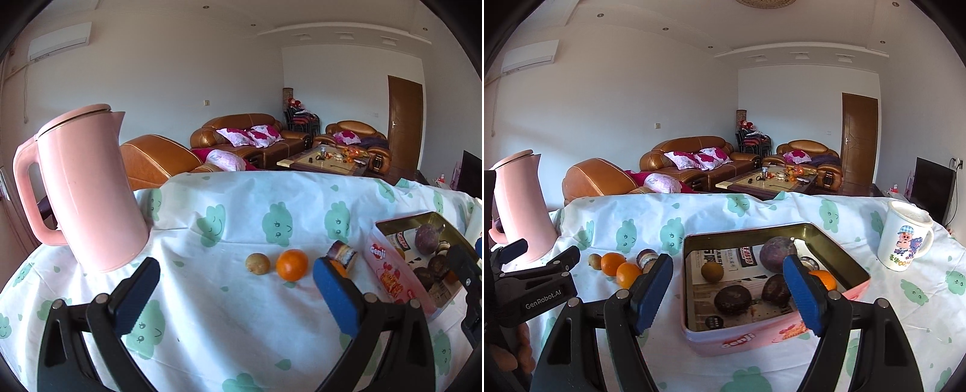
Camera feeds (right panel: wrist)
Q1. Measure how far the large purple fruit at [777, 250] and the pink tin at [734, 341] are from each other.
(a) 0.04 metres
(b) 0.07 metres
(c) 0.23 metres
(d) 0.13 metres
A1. (d) 0.13 metres

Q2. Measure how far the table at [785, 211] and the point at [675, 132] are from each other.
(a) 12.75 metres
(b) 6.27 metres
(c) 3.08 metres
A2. (c) 3.08 metres

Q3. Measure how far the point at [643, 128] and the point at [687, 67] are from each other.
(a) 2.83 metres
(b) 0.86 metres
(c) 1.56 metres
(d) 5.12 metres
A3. (c) 1.56 metres

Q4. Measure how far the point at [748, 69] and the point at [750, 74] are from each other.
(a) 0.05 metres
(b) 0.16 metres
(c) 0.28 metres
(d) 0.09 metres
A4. (b) 0.16 metres

